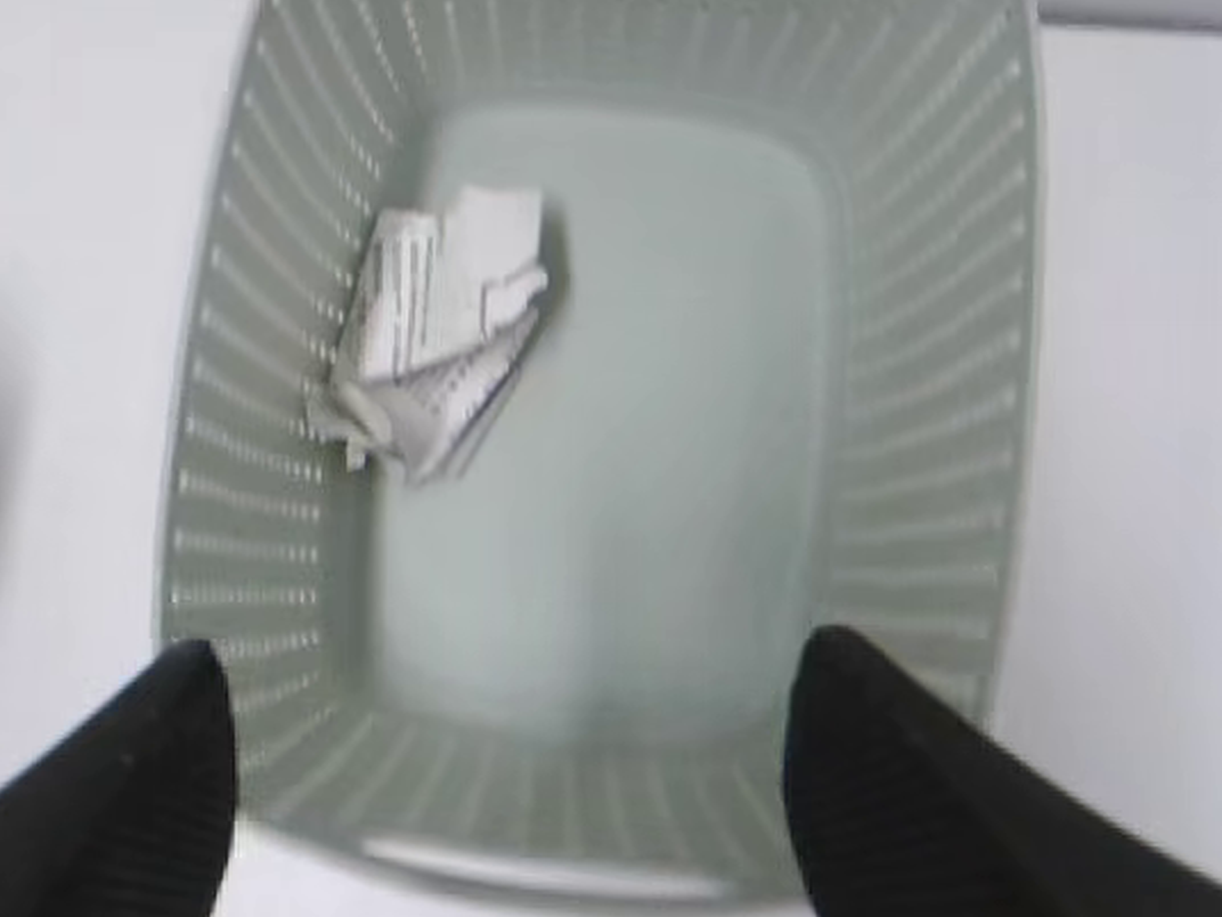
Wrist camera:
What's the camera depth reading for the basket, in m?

0.276 metres

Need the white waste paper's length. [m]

0.070 metres

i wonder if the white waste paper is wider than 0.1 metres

No

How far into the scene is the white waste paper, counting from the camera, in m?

0.274 metres

